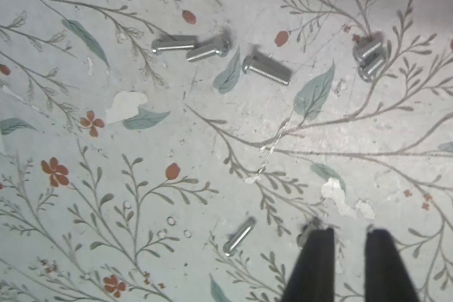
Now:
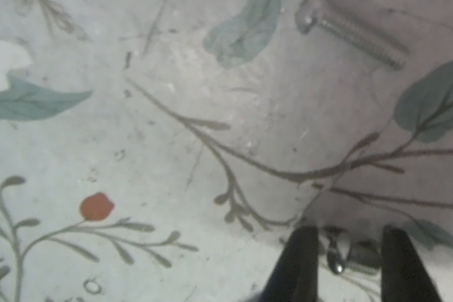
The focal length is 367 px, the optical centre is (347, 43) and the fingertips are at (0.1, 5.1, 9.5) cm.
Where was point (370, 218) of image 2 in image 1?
[295, 164]
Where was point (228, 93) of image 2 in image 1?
[224, 105]
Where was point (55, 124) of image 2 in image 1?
[156, 129]
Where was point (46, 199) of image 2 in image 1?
[151, 169]
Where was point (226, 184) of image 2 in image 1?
[228, 152]
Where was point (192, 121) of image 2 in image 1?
[211, 121]
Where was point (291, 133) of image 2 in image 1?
[252, 122]
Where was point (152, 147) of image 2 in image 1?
[195, 136]
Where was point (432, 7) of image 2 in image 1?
[297, 58]
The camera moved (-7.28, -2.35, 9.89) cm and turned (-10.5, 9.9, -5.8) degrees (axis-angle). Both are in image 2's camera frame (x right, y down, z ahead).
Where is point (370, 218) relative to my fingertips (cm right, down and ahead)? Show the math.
Same point in image 1: (295, 164)
Lens distortion: small
Corrected for the turn = (295, 164) rotated by (10.5, -9.9, 5.8) degrees = (223, 87)
Parallax in x = 223 - 370 = -147 px
Pixels from centre = 223 - 347 = -124 px
Depth = (focal length × move right - pixels from centre × move ahead) / parallax = (367 × (-7.28) - (-124) × 9.89) / (-147) = (-2671.76 - (-1226.36)) / (-147) = -1445.4 / (-147) = 9.8 cm
Right of the camera ≈ 0.6 cm
Down from the camera ≈ 4.4 cm
From the fingertips = (right, down, depth) - fingertips = (0.6, 4.4, 9.8) - (0.1, 5.1, 9.5) = (0.5, -0.7, 0.3) cm
Would the fingertips close on that exact spot? maybe
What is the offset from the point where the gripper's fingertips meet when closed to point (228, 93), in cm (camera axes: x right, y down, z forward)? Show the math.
Same point in image 1: (224, 105)
Lens distortion: small
Corrected for the turn = (224, 105) rotated by (10.5, -9.9, 5.8) degrees = (148, 22)
Parallax in x = 148 - 228 = -80 px
Pixels from centre = 148 - 347 = -199 px
Depth = (focal length × move right - pixels from centre × move ahead) / parallax = (367 × (-7.28) - (-199) × 9.89) / (-80) = (-2671.76 - (-1968.11)) / (-80) = -703.65 / (-80) = 8.8 cm
Right of the camera = (x - centre x) × depth / focal length = (228 - 347) × 8.8 / 367 = -2.9 cm
Down from the camera = (y - centre y) × depth / focal length = (93 - 43) × 8.8 / 367 = 1.2 cm
From the fingertips = (right, down, depth) - fingertips = (-2.9, 1.2, 8.8) - (0.1, 5.1, 9.5) = (-3.0, -3.9, -0.7) cm
Would the fingertips close on that exact spot? no
